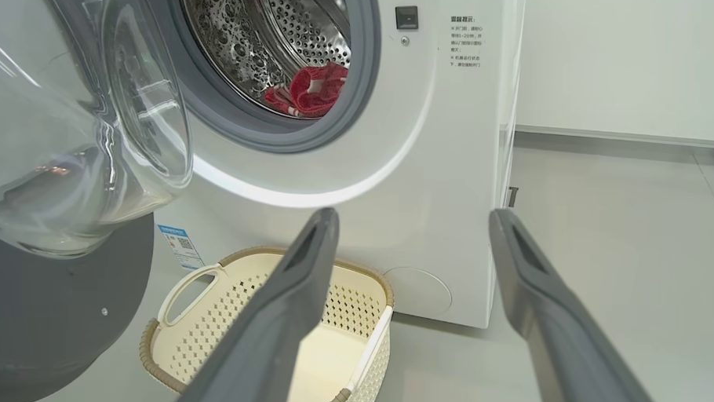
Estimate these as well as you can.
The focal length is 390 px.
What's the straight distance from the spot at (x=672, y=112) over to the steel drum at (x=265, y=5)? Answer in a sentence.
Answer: The distance separating the spot at (x=672, y=112) and the steel drum at (x=265, y=5) is roughly 86.6 cm.
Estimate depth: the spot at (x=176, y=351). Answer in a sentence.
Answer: The camera sees the spot at (x=176, y=351) at a depth of 47.7 cm.
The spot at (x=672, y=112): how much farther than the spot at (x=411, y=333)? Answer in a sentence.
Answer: The additional distance from the camera to the spot at (x=672, y=112), beyond the spot at (x=411, y=333), is 19.1 cm.
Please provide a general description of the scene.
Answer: A white front-loading washing machine stands on a light grey floor with its round door open and some fabric inside. A cream-coloured perforated basket with a tan rim sits on the floor in front of it. Two grey gripper fingers extend into the view from the bottom edge.
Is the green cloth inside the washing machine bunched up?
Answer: The cloth is red, and it is bunched up.
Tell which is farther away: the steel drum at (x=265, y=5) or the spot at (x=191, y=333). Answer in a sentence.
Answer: Of the steel drum at (x=265, y=5) and the spot at (x=191, y=333), the camera is farther from the steel drum at (x=265, y=5).
